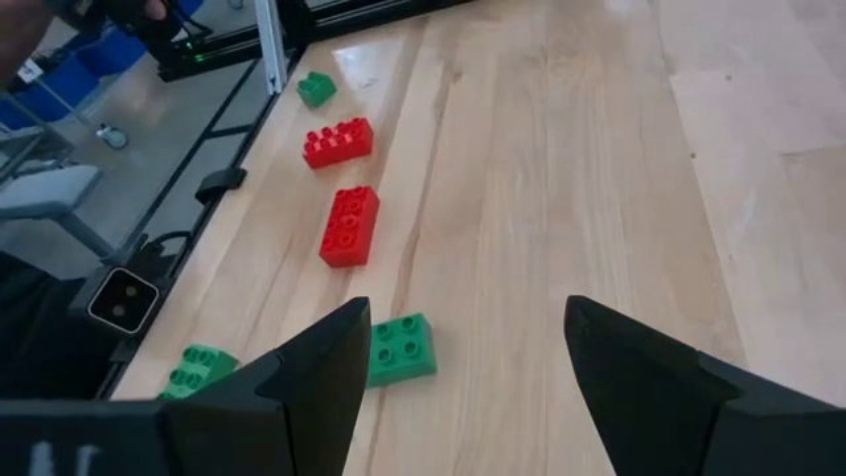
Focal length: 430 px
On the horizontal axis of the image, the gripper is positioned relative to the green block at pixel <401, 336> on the right.
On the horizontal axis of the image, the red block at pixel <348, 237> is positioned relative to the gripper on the left.
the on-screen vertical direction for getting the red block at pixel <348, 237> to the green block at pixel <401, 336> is down
